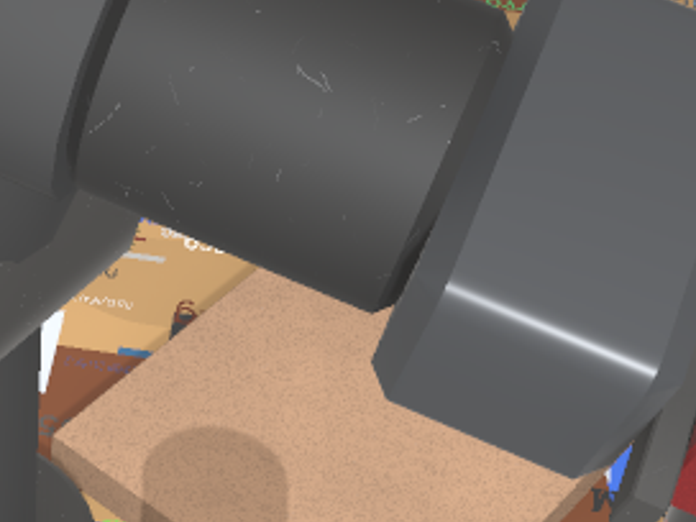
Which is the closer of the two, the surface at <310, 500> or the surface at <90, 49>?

the surface at <90, 49>

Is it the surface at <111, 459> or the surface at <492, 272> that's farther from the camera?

the surface at <111, 459>

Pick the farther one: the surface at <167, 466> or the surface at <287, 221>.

the surface at <167, 466>

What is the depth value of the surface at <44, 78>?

11.0 inches

